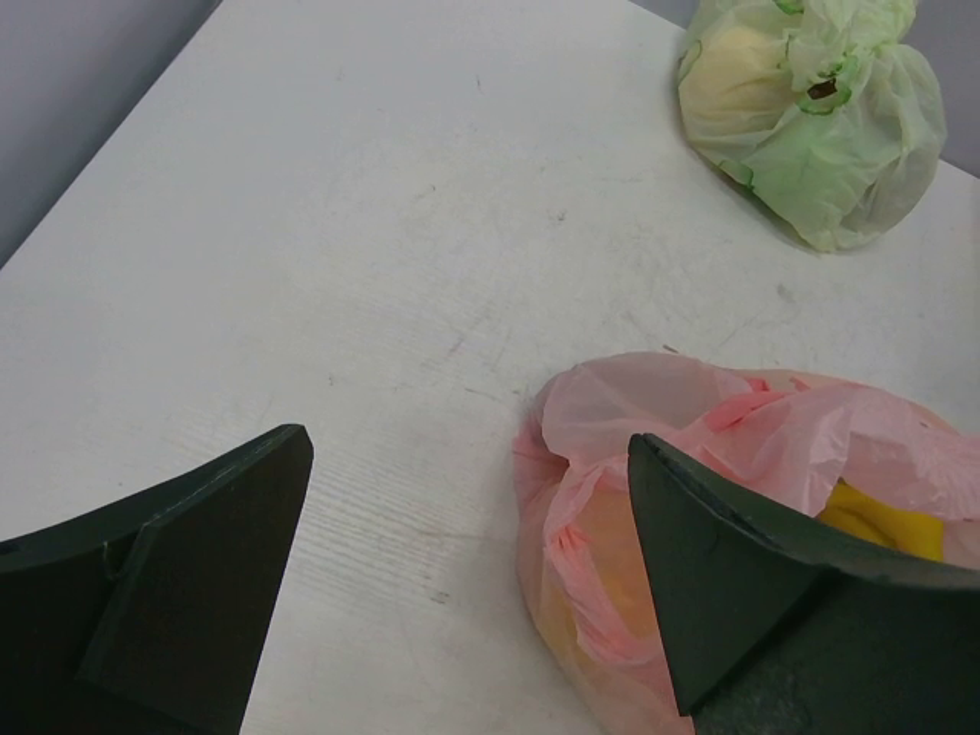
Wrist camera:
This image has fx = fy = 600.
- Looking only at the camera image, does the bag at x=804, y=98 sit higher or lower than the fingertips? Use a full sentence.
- The bag at x=804, y=98 is higher in the camera image.
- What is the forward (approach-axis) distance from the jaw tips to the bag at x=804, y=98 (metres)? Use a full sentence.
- Only counting the approach direction, the bag at x=804, y=98 is forward of the fingertip plane by 0.363 m.
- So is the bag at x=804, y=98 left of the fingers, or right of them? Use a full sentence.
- Measured against the claw, the bag at x=804, y=98 lies right.
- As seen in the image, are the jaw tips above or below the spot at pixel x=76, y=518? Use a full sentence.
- In the image, the jaw tips are above the spot at pixel x=76, y=518.
